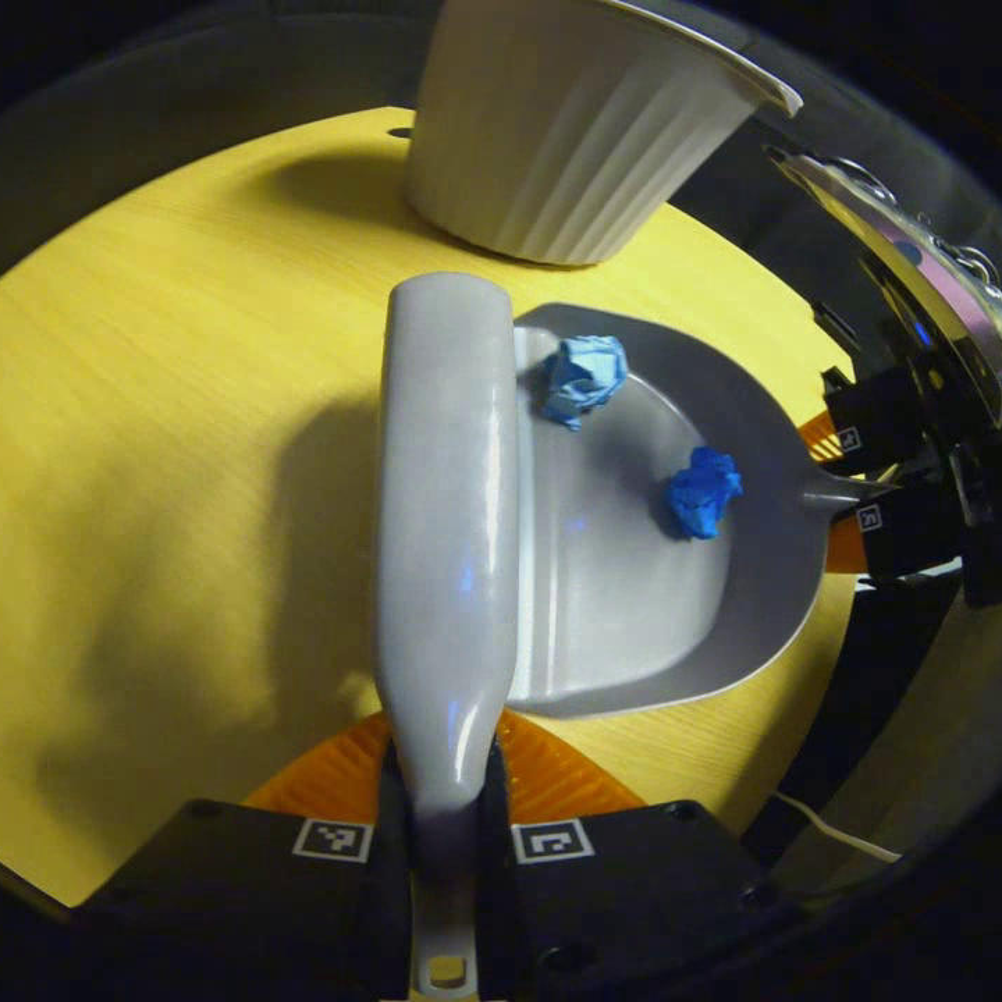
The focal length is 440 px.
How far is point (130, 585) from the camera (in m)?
0.160
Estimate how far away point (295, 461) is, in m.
0.191
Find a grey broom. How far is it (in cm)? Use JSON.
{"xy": [448, 515], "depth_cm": 9.8}
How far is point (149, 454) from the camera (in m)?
0.177
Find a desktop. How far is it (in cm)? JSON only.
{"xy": [114, 446], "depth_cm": 17.4}
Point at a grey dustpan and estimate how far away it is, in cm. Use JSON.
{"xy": [629, 613], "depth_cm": 19.9}
